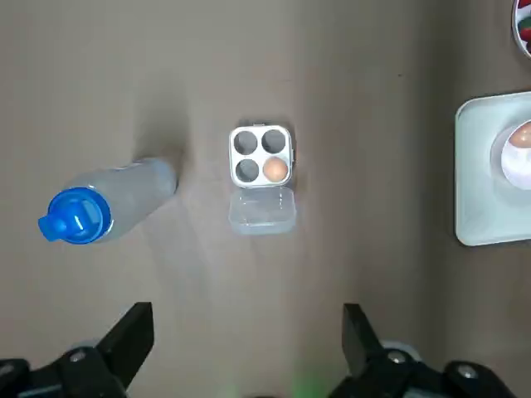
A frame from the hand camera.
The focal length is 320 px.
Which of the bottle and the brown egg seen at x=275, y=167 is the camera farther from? The brown egg
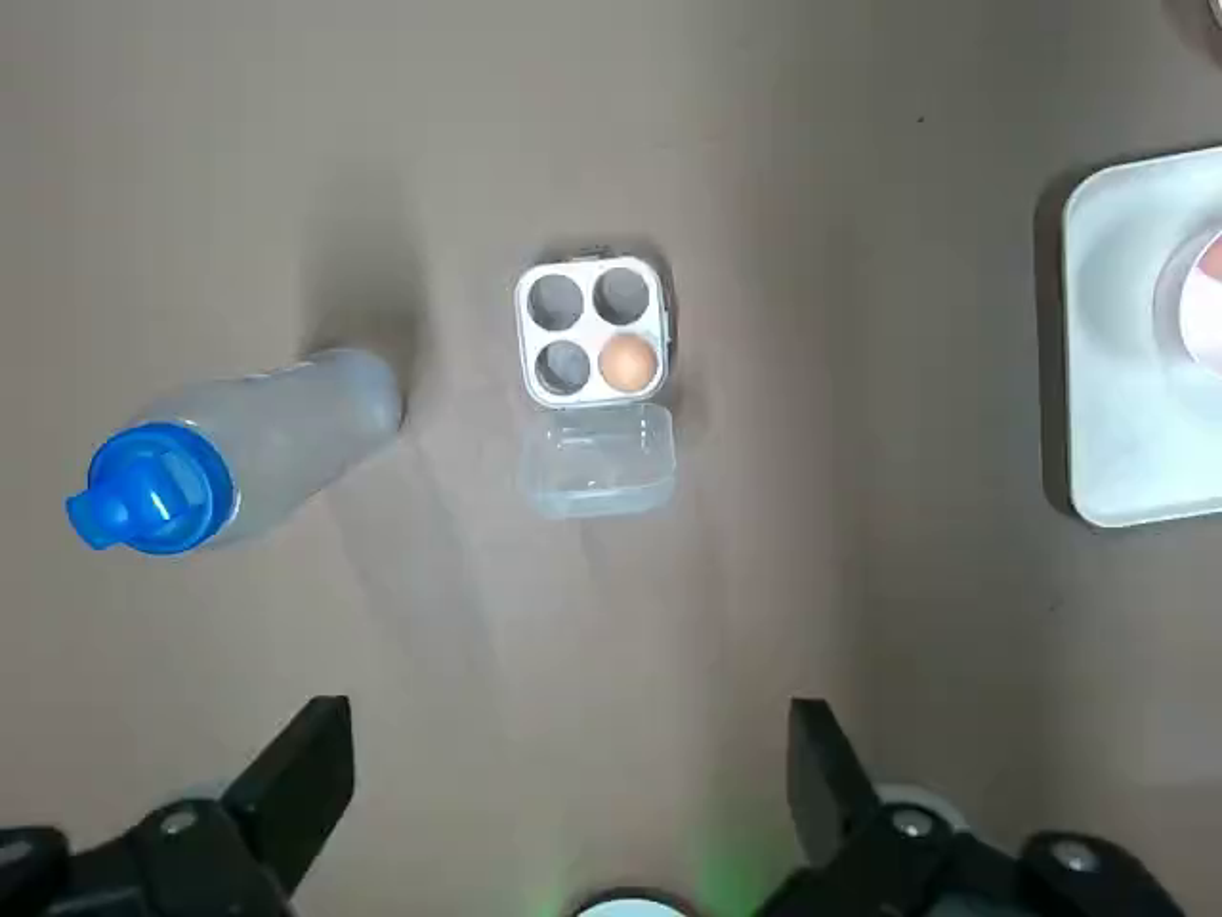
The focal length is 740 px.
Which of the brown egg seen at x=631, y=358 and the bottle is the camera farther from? The brown egg
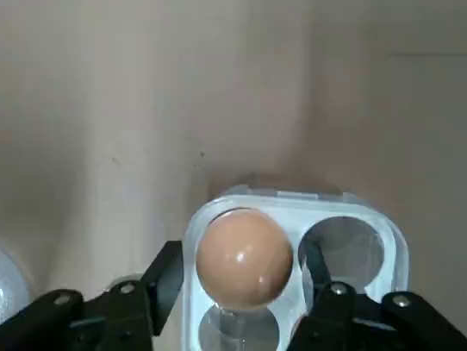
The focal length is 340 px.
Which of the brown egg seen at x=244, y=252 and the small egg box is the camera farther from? The small egg box
